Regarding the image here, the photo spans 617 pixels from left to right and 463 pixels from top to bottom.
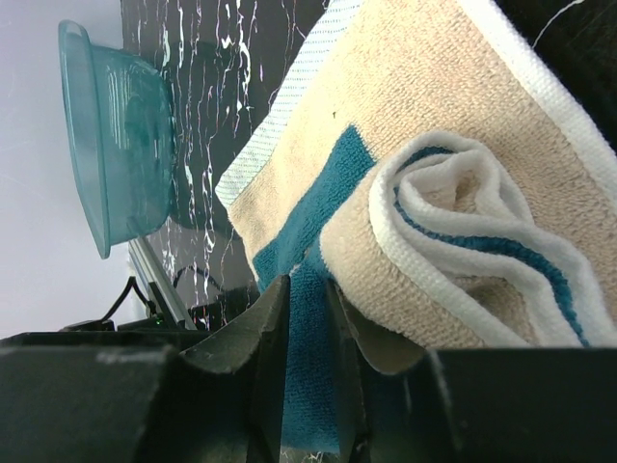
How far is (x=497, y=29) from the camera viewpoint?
0.11 meters

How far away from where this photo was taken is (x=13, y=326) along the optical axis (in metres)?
0.72

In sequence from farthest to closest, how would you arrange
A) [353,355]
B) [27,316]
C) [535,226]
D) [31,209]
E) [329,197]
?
[27,316] → [31,209] → [329,197] → [535,226] → [353,355]

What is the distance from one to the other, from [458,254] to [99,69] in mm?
380

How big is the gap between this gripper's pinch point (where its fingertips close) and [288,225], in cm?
5.6

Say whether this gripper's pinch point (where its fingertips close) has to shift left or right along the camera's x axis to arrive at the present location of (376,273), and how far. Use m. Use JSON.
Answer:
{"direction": "right", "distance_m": 0.020}

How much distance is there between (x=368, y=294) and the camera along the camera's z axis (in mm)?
109

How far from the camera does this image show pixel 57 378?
0.108ft

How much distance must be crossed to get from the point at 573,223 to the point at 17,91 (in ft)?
2.41

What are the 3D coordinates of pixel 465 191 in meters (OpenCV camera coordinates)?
(0.047, -0.014, 0.117)

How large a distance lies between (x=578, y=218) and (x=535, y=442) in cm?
9.8

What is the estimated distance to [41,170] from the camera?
2.086 ft

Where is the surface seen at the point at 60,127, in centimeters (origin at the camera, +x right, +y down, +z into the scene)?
(-42.0, -17.9, 62.2)

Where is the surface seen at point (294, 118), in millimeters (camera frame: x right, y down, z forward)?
(-9, -62, 199)

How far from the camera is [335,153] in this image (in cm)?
16.7

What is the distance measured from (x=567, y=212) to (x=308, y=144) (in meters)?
0.12

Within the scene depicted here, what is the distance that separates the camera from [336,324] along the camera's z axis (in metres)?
0.11

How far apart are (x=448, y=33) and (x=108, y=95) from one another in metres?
0.34

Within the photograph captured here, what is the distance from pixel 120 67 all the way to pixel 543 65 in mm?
388

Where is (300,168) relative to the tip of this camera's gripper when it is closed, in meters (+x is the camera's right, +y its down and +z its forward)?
(-0.004, -0.054, 0.046)

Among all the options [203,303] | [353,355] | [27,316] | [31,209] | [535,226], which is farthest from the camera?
[27,316]

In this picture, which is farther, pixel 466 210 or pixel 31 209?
pixel 31 209

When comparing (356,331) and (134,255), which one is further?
(134,255)

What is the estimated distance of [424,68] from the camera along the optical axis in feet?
0.45

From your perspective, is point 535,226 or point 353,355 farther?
point 535,226

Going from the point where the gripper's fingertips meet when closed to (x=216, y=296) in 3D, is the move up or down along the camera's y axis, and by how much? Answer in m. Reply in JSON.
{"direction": "down", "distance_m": 0.041}

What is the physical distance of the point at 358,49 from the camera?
15.9 centimetres
